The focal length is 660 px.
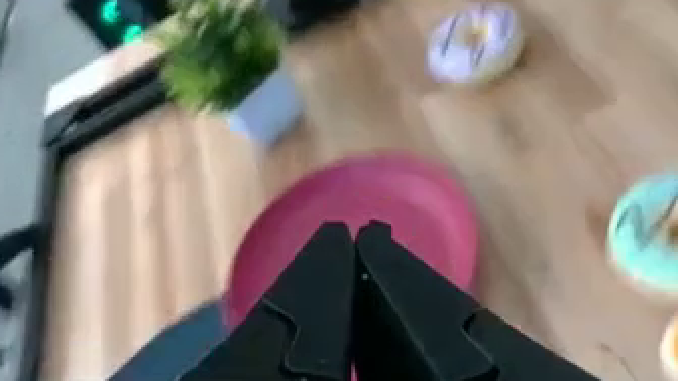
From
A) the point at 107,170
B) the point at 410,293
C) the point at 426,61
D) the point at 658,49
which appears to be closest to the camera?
the point at 410,293

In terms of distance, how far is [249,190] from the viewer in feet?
2.043

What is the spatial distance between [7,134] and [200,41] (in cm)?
270.0

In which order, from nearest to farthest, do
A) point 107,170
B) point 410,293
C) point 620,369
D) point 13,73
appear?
1. point 410,293
2. point 620,369
3. point 107,170
4. point 13,73

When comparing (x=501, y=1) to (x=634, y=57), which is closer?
(x=634, y=57)

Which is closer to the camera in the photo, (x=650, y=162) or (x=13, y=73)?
(x=650, y=162)

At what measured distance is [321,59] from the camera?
27.61 inches

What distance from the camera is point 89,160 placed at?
0.772m

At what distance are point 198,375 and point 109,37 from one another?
236.2cm

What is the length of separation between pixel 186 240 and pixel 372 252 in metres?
0.546

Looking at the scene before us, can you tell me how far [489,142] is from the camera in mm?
540

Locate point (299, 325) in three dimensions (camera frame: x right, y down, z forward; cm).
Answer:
(-0.4, 1.4, 7.0)

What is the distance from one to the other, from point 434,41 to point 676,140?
22.7 centimetres

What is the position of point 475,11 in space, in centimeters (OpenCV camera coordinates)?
(12.4, -16.5, 59.8)

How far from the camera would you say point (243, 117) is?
2.017ft

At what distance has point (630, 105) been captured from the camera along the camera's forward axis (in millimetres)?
504

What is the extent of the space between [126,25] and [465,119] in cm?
191.0

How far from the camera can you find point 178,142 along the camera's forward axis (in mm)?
719

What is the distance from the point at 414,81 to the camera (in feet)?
2.038

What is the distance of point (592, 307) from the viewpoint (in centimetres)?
42.6

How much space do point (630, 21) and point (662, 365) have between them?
300mm

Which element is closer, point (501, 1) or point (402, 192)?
point (402, 192)

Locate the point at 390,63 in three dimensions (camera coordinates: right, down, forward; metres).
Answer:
(0.050, -0.127, 0.649)
